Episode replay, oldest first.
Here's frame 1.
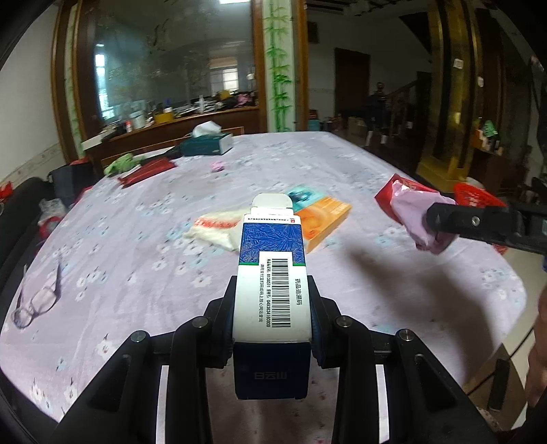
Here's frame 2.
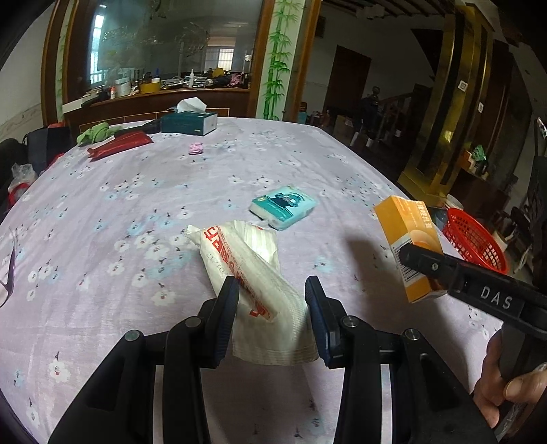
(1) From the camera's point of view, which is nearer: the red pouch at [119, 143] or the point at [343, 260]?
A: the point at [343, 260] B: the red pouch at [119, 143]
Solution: A
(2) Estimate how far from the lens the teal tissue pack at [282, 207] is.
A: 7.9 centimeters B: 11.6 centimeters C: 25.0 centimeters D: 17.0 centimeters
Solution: C
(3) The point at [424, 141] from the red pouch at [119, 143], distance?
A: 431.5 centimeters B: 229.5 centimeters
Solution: B
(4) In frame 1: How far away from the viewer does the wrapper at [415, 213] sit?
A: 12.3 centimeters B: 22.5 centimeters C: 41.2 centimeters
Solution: A
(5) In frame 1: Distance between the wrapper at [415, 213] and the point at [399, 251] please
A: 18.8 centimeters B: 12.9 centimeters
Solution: B
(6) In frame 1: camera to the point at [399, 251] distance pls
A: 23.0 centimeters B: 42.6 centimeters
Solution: A
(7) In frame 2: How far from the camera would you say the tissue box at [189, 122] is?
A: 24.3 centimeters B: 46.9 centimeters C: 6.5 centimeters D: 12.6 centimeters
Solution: B
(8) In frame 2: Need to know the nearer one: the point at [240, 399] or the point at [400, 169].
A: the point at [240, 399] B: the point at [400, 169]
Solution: A
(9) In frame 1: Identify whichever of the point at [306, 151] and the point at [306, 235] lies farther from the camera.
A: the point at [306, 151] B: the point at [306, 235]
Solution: A
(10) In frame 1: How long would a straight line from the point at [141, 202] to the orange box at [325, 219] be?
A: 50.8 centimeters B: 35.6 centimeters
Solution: B
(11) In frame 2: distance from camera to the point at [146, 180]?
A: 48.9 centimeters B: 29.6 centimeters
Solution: B
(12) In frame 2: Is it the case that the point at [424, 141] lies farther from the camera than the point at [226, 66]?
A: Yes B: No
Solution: A
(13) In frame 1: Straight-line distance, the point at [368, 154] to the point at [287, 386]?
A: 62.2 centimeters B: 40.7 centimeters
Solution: A
